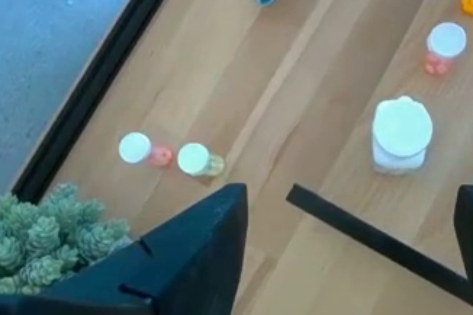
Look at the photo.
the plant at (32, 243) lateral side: left
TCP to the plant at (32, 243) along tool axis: 0.19 metres
